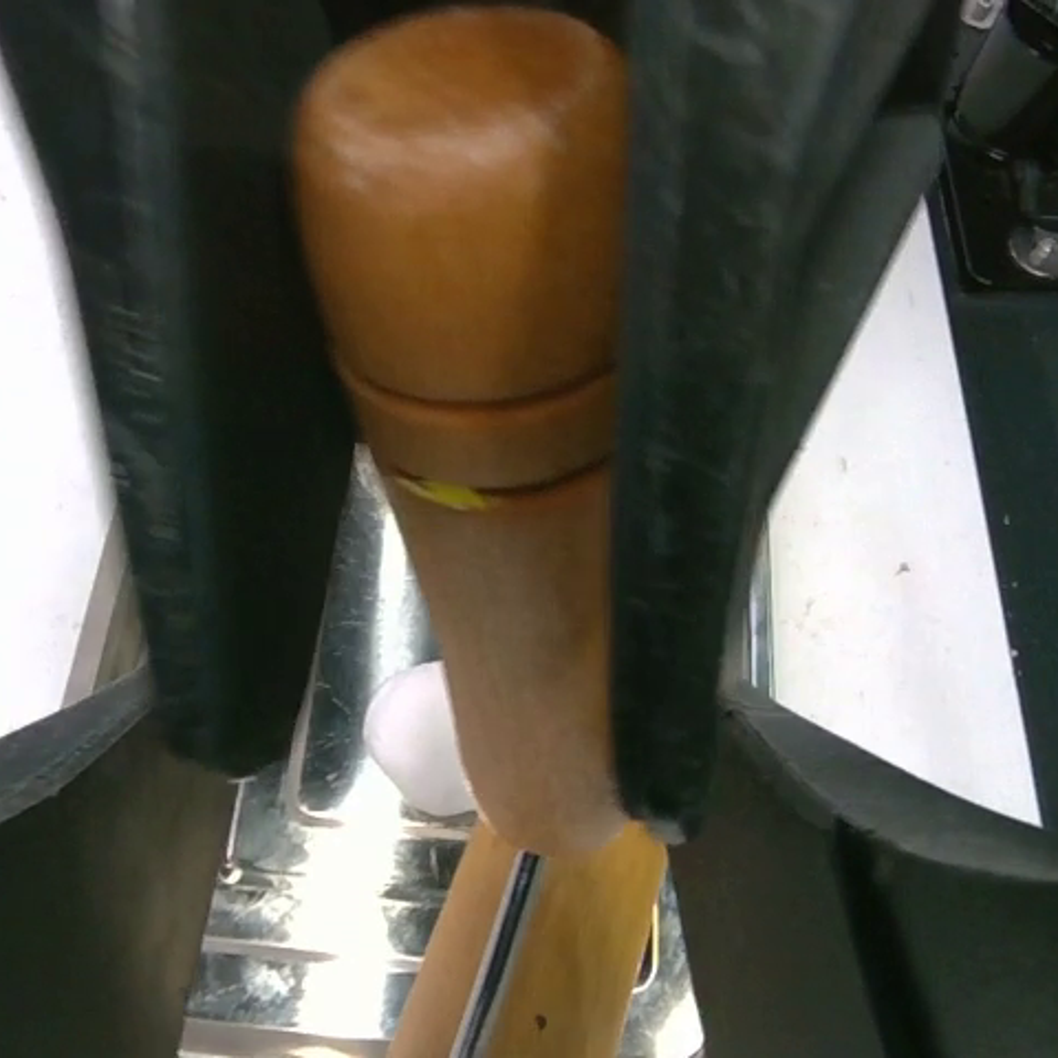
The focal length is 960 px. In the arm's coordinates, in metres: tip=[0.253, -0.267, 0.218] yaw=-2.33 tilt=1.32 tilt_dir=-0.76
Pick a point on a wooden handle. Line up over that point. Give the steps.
Wooden handle: pixel (459, 122)
Going straight down, the gripper lands at: (444, 649)
Gap right in the image ≈ 0.003 m
Gap up in the image ≈ 0.003 m
Image right, in the arm's axes = (cos(yaw), sin(yaw)) = (cos(-2.33), sin(-2.33)) = (-0.688, -0.725)
Image up, in the arm's axes = (-sin(yaw), cos(yaw)) = (0.725, -0.688)
Move = gap right × image right + gap up × image up = 0.003 × (-0.688, -0.725) + 0.003 × (0.725, -0.688) = (0.000, -0.004) m
Goal = tip + move = (0.253, -0.267) + (0.000, -0.004) = (0.253, -0.271) m
Length of the move = √(0.000² + (-0.004)²) = 0.004 m
Lined up already (within 0.02 m)? 0.004 < 0.02, so yes
